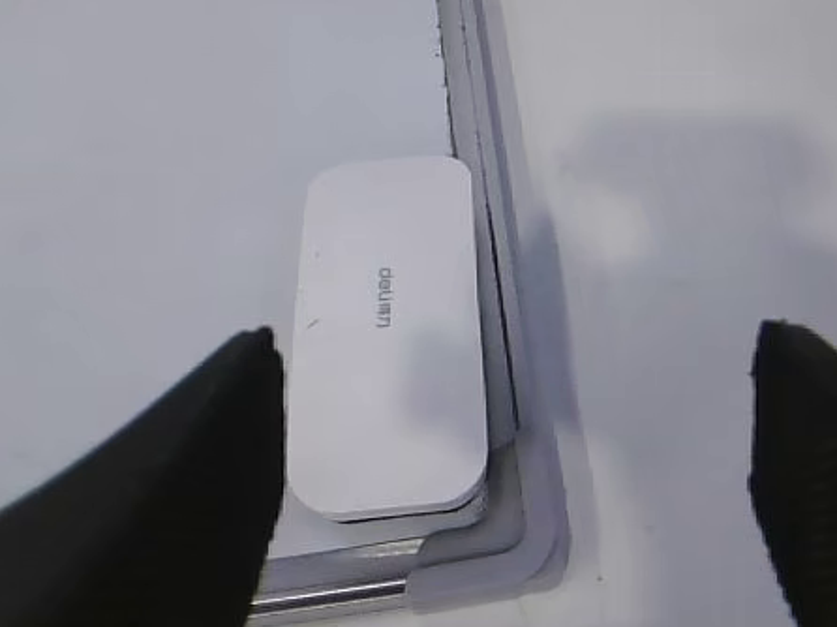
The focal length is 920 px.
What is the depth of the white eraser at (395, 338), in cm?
30.2
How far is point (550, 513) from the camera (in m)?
0.281
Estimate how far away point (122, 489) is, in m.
0.082
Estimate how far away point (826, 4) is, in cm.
43.3
